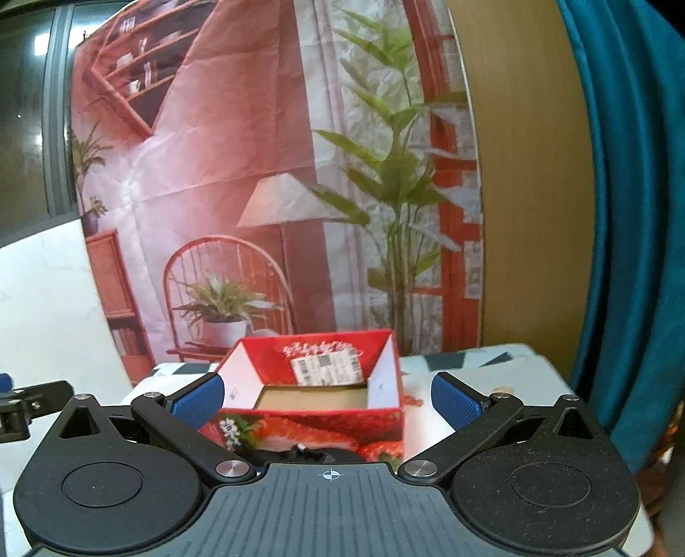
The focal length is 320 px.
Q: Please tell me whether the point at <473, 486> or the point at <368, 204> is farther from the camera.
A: the point at <368, 204>
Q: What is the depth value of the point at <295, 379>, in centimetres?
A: 65.0 cm
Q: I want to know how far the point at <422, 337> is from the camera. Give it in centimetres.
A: 84.6 cm
